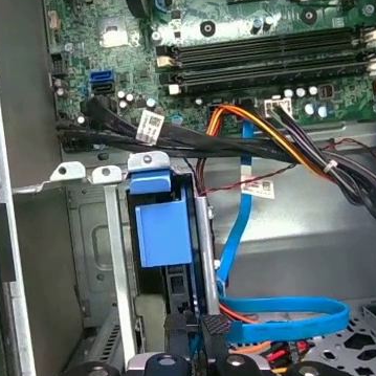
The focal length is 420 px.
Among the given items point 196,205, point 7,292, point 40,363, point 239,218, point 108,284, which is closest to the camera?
point 7,292

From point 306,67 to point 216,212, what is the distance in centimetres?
12.8

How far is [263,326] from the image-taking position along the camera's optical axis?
0.169 m

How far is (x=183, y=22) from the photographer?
1.003 ft

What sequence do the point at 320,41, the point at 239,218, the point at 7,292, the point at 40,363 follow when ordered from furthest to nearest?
1. the point at 320,41
2. the point at 239,218
3. the point at 40,363
4. the point at 7,292

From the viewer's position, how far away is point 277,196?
1.088ft

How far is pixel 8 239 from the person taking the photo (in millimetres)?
163

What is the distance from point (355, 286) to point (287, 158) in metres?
0.139

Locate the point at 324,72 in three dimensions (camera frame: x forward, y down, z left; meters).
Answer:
(0.299, -0.082, -0.097)

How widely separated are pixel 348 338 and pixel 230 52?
0.714 ft

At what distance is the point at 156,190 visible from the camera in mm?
170

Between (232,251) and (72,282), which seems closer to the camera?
(232,251)

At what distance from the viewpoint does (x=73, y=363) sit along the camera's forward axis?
271mm

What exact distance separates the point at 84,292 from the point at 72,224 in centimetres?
5.5

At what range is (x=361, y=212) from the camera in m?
0.333

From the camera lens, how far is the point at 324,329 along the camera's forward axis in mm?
178

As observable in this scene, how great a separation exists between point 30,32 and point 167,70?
3.85 inches

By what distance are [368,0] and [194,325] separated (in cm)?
27.2

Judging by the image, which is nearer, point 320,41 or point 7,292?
point 7,292

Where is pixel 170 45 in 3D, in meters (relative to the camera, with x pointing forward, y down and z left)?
(0.293, -0.102, 0.013)

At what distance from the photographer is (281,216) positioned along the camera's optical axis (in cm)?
33.3

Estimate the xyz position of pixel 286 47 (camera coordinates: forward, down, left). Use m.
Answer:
(0.301, -0.102, -0.071)

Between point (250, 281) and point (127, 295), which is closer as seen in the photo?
point (127, 295)
